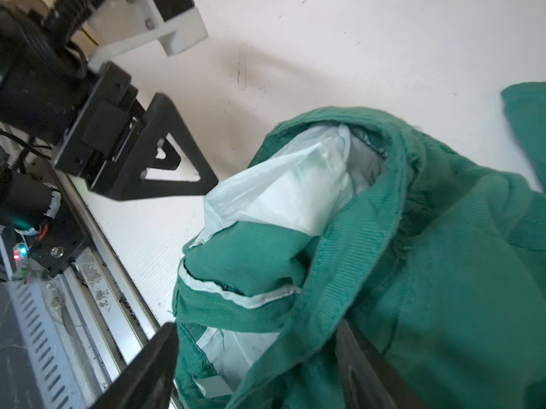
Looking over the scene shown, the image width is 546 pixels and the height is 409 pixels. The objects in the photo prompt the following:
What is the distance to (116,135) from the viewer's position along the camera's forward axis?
151 mm

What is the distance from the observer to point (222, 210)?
5.39 inches

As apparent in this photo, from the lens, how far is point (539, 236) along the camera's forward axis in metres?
0.206

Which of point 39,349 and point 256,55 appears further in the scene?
point 256,55

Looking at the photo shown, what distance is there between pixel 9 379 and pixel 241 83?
423mm

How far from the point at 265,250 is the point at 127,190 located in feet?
0.372

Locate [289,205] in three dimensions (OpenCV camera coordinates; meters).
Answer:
(0.007, 0.000, 0.115)

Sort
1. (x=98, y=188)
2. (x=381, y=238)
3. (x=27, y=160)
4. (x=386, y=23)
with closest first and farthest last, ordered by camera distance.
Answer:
1. (x=381, y=238)
2. (x=98, y=188)
3. (x=386, y=23)
4. (x=27, y=160)

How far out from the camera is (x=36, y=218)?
29.8cm

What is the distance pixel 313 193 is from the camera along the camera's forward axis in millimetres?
116

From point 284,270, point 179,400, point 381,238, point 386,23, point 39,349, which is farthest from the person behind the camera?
point 386,23

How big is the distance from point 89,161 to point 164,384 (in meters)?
0.134

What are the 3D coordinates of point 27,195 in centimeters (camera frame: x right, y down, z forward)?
(-30.6, -1.0, 28.5)

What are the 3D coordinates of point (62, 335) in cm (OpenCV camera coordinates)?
(-23.1, 13.5, 25.9)

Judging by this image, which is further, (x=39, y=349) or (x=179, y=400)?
(x=39, y=349)

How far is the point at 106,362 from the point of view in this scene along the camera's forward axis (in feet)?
0.795

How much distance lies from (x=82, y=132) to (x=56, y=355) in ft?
0.824

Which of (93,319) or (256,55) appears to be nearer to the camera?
(93,319)

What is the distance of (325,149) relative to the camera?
121mm

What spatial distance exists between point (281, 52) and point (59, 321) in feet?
1.375

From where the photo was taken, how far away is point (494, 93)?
26.4 centimetres

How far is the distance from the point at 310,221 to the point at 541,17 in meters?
0.380

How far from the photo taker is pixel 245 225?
12.5cm
